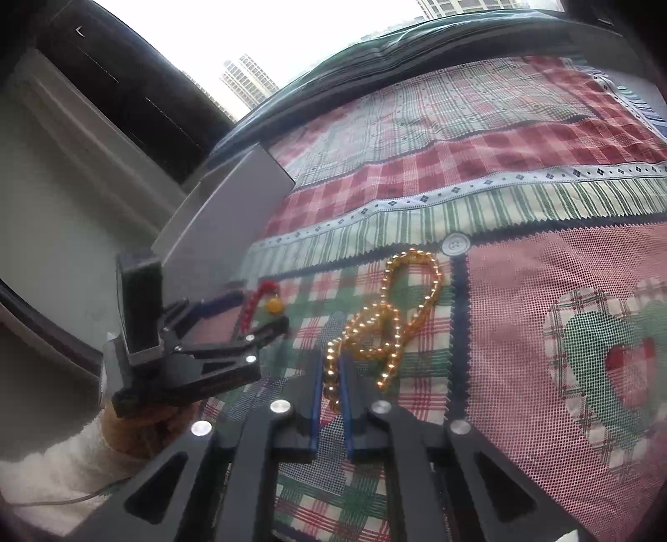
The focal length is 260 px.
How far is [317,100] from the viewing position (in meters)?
0.531

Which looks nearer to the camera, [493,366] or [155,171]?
[493,366]

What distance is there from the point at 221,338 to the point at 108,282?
1037 mm

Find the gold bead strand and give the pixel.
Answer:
(391, 317)

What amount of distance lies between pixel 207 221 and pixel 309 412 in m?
0.332

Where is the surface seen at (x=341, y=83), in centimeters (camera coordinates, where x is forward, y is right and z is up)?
(48.0, 2.9, 49.8)

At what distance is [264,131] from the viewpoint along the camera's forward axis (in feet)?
2.109

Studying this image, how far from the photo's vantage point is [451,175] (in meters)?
0.219

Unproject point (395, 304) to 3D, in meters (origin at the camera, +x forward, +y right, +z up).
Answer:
(0.184, 0.049, -0.012)

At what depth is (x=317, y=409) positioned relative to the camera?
77 millimetres

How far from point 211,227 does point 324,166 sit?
20.4 cm

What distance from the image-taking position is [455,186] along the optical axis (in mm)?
208

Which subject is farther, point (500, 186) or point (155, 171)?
point (155, 171)

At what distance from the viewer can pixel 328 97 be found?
51.8 centimetres

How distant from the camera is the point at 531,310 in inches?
4.81

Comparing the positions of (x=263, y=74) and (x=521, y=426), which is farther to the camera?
(x=263, y=74)

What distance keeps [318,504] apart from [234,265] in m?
0.335

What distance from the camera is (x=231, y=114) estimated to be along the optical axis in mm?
757
